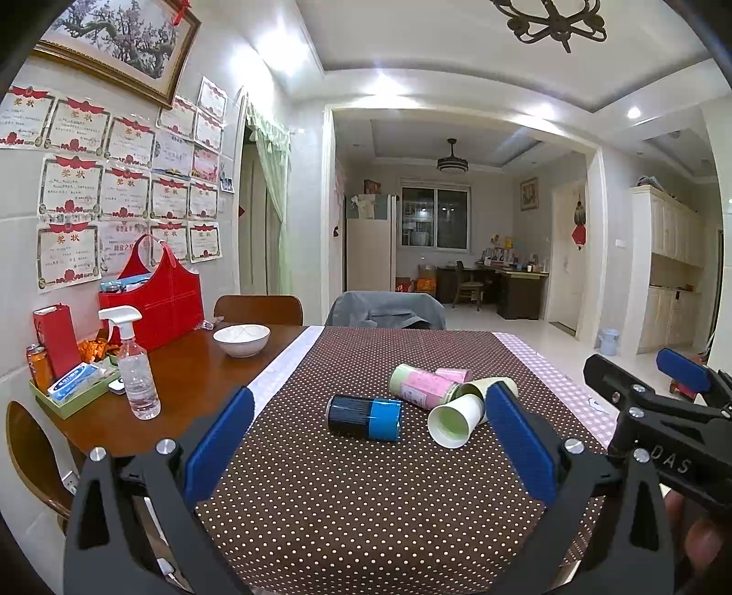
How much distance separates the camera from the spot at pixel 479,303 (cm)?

446.1 cm.

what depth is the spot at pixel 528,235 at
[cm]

419.2 cm.

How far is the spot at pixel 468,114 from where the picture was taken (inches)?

86.0 in.

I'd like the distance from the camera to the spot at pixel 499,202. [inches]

188.2 in.

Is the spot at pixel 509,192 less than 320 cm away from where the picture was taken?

No.

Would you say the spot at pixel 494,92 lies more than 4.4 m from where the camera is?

No.

